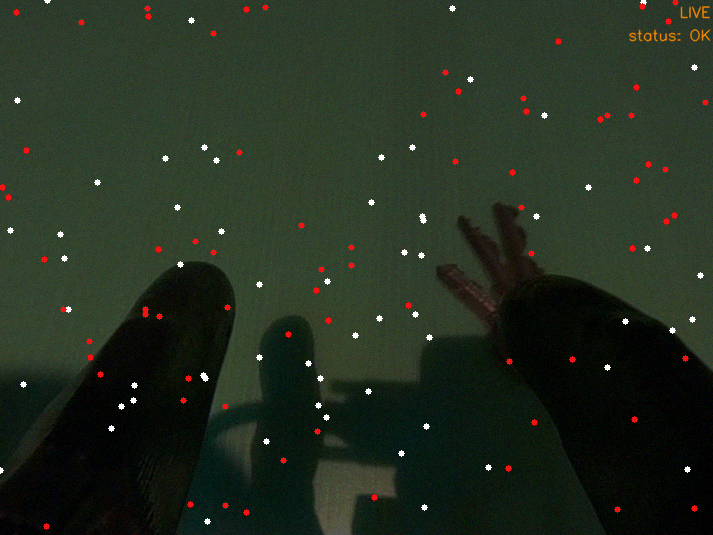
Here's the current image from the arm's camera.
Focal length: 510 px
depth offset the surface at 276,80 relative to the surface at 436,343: 64 mm
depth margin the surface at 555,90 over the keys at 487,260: 38 mm
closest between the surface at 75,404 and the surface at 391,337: the surface at 75,404
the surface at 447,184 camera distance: 180 mm
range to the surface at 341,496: 136 mm
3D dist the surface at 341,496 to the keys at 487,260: 82 mm
